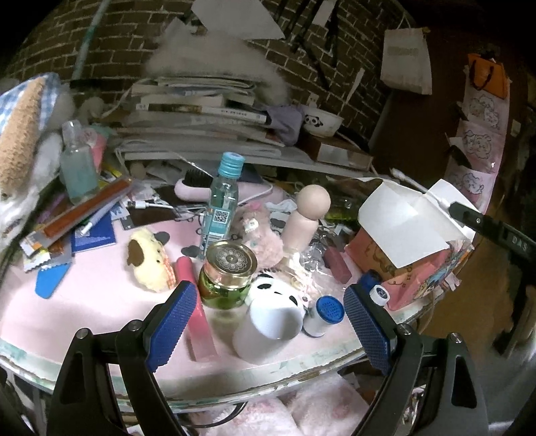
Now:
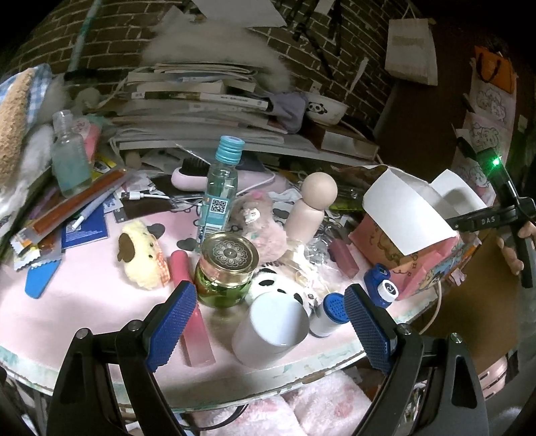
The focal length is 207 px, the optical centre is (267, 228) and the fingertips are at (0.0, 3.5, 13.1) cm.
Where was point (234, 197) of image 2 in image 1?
[235, 208]
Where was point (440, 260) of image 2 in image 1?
[434, 271]
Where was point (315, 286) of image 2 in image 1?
[309, 291]
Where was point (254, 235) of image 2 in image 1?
[252, 243]
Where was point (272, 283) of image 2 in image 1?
[269, 286]
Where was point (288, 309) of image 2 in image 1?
[284, 309]
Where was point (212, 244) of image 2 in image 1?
[215, 251]
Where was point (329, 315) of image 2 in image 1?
[322, 316]
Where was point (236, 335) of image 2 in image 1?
[236, 334]
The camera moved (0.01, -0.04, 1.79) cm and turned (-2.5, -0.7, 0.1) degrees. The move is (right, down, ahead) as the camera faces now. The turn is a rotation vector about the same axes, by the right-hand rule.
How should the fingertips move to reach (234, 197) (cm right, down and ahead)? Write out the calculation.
Same point in image 1: (235, 208)
Lens distortion: small
With the camera's turn undone = (235, 208) rotated by (2.5, 0.7, -0.1) degrees = (237, 199)
Shift in x = 237 − 234 = 3 px, too small to triangulate
Depth ≈ 17.0 cm
Right of the camera = (x − centre x) × depth ÷ focal length = (234 − 267) × 17.0 ÷ 207 = -2.7 cm
Down from the camera = (y − centre y) × depth ÷ focal length = (197 − 228) × 17.0 ÷ 207 = -2.5 cm
From the fingertips = (right, down, depth) − fingertips = (-2.7, -2.5, 17.0) − (0.0, 3.5, 13.1) = (-2.7, -6.0, 3.9) cm
Would closing now pinch that exact spot? no
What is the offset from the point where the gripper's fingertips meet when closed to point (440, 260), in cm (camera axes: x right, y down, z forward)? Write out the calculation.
Same point in image 1: (434, 271)
Lens distortion: too large to triangulate
Depth ≈ 19.1 cm
Right of the camera ≈ 21.9 cm
Down from the camera ≈ 4.1 cm
From the fingertips = (right, down, depth) − fingertips = (21.9, 4.1, 19.1) − (0.0, 3.5, 13.1) = (21.9, 0.6, 6.0) cm
Would closing now pinch that exact spot? no
